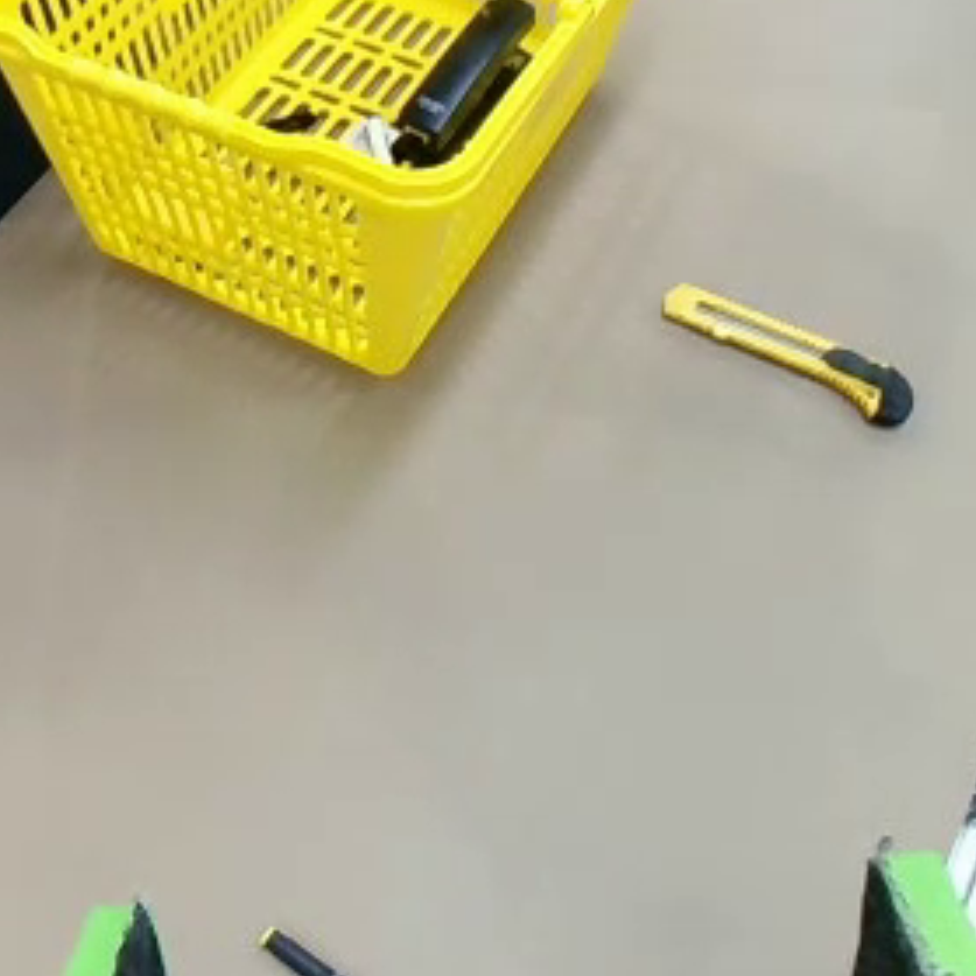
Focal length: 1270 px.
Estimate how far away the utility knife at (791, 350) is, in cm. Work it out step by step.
True span: about 14.6 cm
Edges: (671, 289), (911, 411)
Span in pixels = sqrt((911 - 671)^2 + (411 - 289)^2) = 269 px
Distance from the camera = focal length * true span / span in pixels = 1270 * 14.6 / 269 = 68.9 cm
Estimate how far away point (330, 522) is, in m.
0.603
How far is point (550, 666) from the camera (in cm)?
57.5
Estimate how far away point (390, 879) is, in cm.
52.5
